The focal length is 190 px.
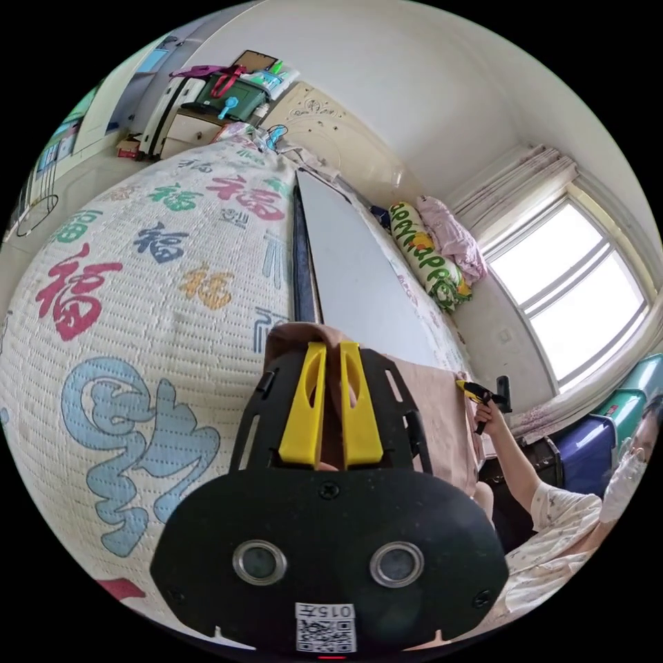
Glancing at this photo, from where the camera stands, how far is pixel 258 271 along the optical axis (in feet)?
1.212

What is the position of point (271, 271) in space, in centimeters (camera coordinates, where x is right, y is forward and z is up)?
(-13.5, 39.4, 14.3)

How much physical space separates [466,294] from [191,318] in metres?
2.410

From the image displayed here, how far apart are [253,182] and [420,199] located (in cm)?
216.0

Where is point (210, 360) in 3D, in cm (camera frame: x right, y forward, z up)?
(-16.8, 23.4, -3.1)

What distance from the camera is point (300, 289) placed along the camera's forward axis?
41.6 cm

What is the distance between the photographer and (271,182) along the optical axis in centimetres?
67.5

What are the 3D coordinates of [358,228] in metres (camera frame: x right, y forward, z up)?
(0.151, 1.074, 0.663)

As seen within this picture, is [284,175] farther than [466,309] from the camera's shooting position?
No

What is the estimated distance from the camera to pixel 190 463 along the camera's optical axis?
0.156m

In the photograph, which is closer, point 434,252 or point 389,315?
point 389,315

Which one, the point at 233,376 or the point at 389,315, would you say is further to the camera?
the point at 389,315

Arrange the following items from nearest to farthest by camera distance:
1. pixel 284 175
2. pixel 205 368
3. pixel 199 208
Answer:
pixel 205 368
pixel 199 208
pixel 284 175

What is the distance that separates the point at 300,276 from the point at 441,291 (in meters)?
1.764

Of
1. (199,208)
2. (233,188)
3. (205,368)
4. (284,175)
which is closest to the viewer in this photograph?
(205,368)

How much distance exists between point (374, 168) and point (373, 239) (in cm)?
168.9

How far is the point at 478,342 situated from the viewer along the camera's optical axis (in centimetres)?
182.9

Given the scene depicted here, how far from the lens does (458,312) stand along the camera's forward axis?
2.067m

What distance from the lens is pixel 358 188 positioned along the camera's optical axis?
6.760ft

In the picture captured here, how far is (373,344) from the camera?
0.482m

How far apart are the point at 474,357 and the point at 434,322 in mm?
1081

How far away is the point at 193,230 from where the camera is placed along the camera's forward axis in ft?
1.000

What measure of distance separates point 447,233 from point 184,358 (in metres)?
2.148
